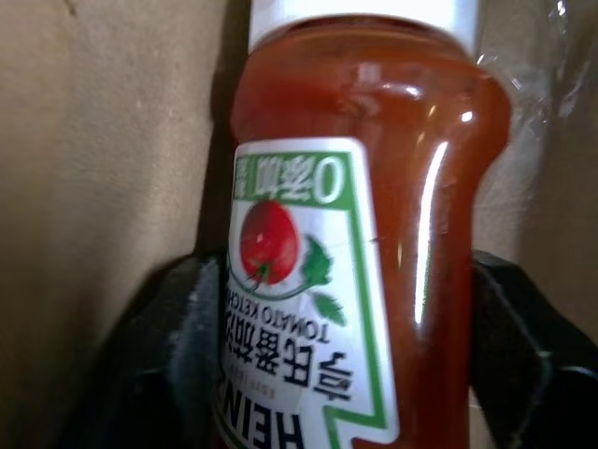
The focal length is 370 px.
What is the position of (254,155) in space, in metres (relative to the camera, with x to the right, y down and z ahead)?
(-0.008, -0.014, 0.075)

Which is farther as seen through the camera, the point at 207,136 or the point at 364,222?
the point at 207,136

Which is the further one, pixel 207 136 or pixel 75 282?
pixel 207 136

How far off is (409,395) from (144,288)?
0.06 metres

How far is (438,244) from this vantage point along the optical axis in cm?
6.9

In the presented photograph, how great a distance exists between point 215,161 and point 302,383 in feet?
0.20

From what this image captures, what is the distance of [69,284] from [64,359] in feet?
0.05

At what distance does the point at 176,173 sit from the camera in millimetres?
91

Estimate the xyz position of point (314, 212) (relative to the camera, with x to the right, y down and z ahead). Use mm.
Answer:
(4, -2, 67)

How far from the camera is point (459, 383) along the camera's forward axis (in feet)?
0.24

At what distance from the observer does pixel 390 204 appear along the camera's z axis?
6.5cm

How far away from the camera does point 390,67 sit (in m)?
0.07

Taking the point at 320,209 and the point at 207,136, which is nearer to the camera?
the point at 320,209

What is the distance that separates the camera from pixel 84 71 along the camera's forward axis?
72 mm

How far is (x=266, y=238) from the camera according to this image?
0.236ft

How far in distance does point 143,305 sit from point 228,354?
21 millimetres

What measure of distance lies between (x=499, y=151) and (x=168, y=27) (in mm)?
78

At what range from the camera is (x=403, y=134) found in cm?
6.5

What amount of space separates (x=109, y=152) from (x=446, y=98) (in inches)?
2.67

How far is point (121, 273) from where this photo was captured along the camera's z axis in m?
0.08

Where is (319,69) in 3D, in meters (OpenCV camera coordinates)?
(0.005, -0.028, 0.068)
